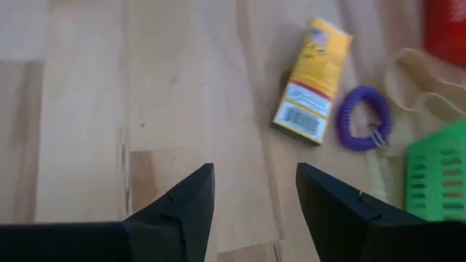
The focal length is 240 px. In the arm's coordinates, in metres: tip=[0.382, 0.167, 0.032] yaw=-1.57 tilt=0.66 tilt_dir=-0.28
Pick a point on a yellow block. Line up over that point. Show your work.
Yellow block: at (313, 80)
Where the gripper would land: (240, 177)
Error right in the picture ~ 0.050 m
Error up in the picture ~ 0.067 m
Picture right, in the arm's axes = (cos(yaw), sin(yaw)) = (cos(-1.57), sin(-1.57)) = (0.001, -1.000)
Picture up, in the arm's axes = (-sin(yaw), cos(yaw)) = (1.000, 0.001)
Move = error right * picture right + error up * picture up = 0.050 * (0.001, -1.000) + 0.067 * (1.000, 0.001) = (0.067, -0.050) m
Goal = tip + move = (0.382, 0.167) + (0.067, -0.050) = (0.449, 0.117) m
Length of the move = sqrt(0.067**2 + (-0.050)**2) = 0.084 m
Lined up to begin with (within 0.02 m)? 0.084 >= 0.02, so no
